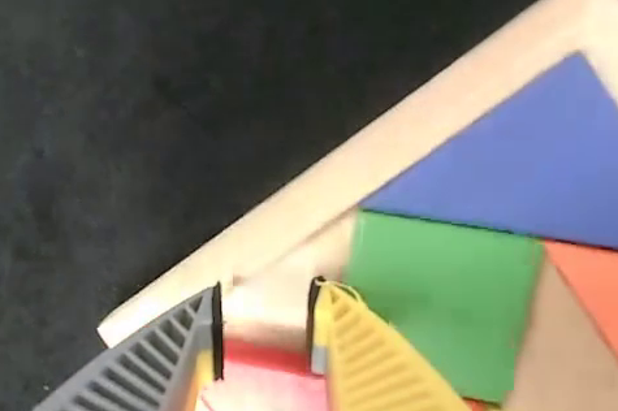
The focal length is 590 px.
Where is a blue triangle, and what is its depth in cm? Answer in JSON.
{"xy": [552, 165], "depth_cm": 11.9}
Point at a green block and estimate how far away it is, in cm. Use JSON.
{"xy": [453, 288], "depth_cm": 12.5}
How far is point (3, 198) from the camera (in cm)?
13.2
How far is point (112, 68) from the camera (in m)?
0.125
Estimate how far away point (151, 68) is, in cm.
12.5
